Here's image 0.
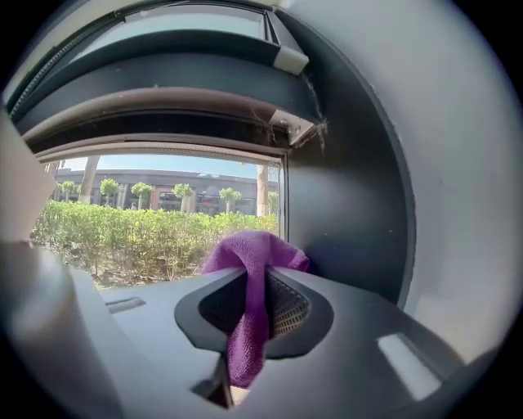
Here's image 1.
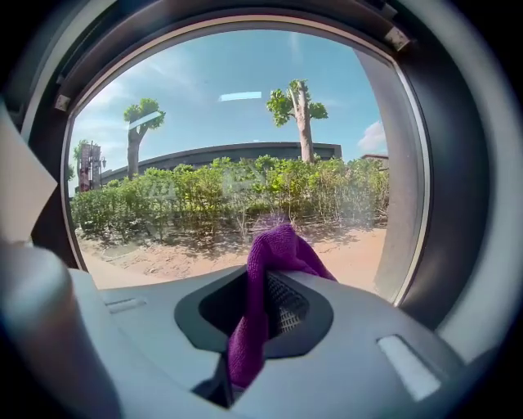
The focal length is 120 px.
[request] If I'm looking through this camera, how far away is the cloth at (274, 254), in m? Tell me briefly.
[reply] The depth is 0.097 metres.
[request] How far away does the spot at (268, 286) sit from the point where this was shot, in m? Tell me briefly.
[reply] Roughly 0.091 metres from the viewpoint.
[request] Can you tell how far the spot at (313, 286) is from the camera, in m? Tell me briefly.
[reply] It's about 0.067 metres away.
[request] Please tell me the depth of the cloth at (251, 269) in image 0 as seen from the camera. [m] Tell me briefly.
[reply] Estimated at 0.096 metres.
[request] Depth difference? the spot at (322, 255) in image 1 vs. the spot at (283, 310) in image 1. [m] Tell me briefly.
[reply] About 0.686 metres further away.
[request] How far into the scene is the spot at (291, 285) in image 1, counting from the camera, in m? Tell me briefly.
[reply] Somewhere near 0.072 metres.
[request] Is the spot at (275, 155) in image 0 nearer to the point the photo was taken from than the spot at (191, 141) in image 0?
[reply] no
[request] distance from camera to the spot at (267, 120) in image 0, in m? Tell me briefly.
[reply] Close to 0.132 metres.
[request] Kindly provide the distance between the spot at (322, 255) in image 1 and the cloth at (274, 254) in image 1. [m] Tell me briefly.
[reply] About 0.843 metres apart.
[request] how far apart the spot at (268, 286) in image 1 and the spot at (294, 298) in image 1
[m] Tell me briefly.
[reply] 0.030 metres
